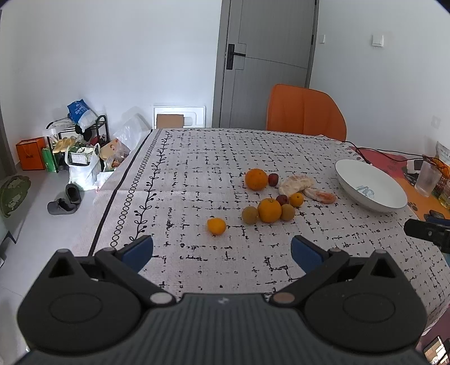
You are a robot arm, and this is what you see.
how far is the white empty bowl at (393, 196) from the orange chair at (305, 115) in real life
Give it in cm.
68.6 cm.
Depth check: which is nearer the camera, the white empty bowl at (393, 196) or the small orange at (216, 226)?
The small orange.
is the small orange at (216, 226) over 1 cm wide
Yes.
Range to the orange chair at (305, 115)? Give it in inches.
37.5 in.
